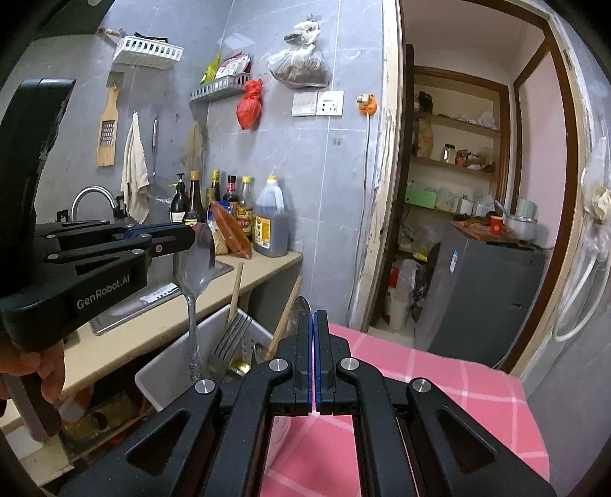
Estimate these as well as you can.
the surface at (305, 273) vs the surface at (262, 377), which is further away -> The surface at (305, 273)
Looking at this photo, what's the depth of the surface at (419, 224)? No need to be exact. -> Approx. 176 cm
Which object lies further away from the lens, the surface at (465, 379) or the surface at (215, 138)? -> The surface at (215, 138)
Estimate the distance that separates the surface at (305, 273) and the surface at (262, 377). No need to be exact. -> Approx. 74 cm
